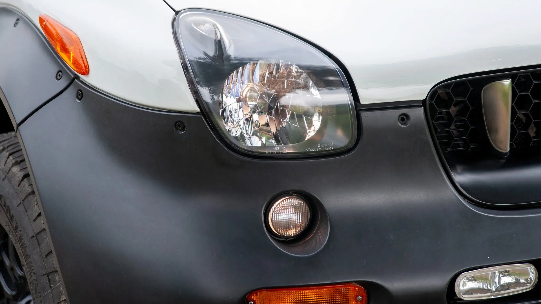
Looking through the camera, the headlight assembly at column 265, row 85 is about 38 inches away.
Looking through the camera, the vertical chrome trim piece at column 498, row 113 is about 40 inches away.
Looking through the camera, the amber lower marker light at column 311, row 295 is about 39 inches away.
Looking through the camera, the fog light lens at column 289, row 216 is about 39 inches away.
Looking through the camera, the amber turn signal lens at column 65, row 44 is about 40 inches away.
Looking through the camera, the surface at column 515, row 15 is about 39 inches away.
